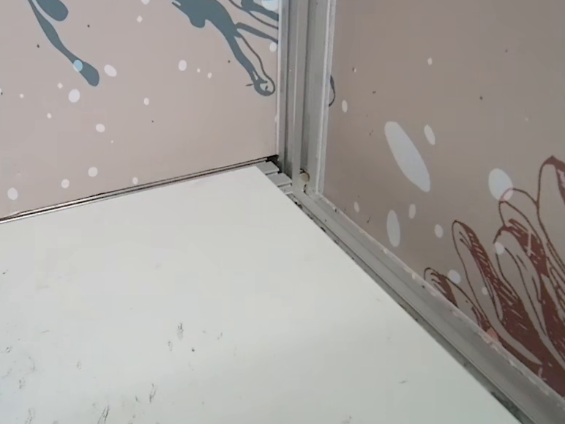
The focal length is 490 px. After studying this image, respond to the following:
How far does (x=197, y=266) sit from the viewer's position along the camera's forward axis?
358 mm

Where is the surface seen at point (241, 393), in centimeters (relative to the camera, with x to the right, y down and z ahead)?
(-2.3, 9.4, 26.2)

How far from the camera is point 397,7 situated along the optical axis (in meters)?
0.403

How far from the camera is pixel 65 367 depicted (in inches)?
10.52

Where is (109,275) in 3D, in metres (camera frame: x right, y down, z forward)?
(-0.128, 0.044, 0.344)

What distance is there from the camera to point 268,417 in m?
0.249

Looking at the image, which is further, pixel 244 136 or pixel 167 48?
pixel 244 136

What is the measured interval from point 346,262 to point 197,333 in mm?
124

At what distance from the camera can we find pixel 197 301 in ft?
1.068

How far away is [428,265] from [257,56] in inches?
9.66

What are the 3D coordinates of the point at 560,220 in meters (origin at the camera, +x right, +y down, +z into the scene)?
(0.153, 0.008, 0.315)

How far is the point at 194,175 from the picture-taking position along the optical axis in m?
0.522

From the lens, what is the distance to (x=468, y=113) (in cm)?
36.1

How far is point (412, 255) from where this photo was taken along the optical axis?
0.439m

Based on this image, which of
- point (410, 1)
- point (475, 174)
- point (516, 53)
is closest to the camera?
point (516, 53)

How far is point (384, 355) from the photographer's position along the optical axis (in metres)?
0.293

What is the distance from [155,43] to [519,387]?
1.259 feet

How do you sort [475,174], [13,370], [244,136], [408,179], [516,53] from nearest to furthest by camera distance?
[13,370], [516,53], [475,174], [408,179], [244,136]

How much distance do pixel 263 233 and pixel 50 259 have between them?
0.169 m

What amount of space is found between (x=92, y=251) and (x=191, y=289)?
0.095 meters

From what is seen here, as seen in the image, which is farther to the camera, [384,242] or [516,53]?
[384,242]

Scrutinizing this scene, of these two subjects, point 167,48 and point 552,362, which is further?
point 167,48

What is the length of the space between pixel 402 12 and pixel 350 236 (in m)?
0.180
